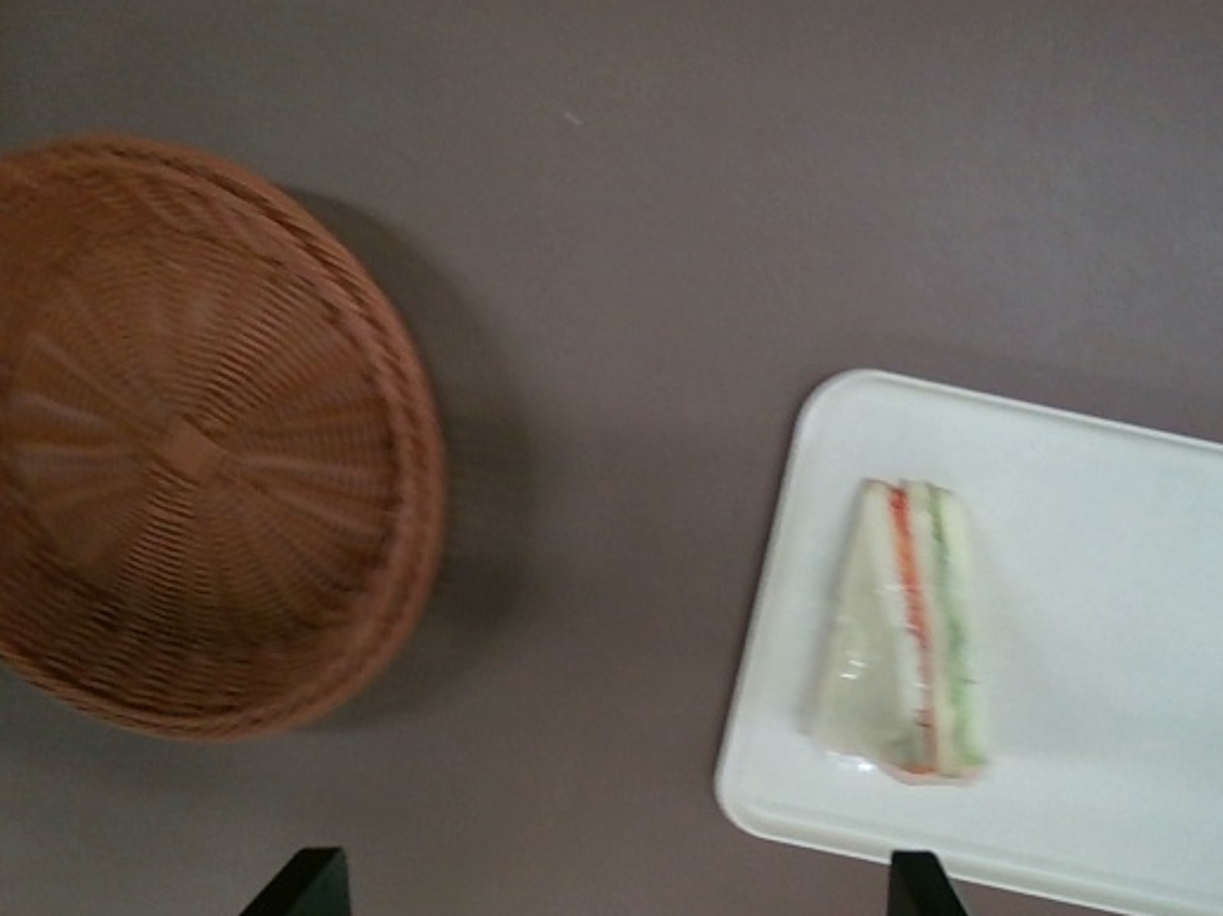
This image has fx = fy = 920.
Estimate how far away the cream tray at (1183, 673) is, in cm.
51.3
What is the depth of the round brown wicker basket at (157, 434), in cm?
44.8
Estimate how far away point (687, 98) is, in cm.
42.6
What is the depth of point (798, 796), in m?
0.52
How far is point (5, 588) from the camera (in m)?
0.48
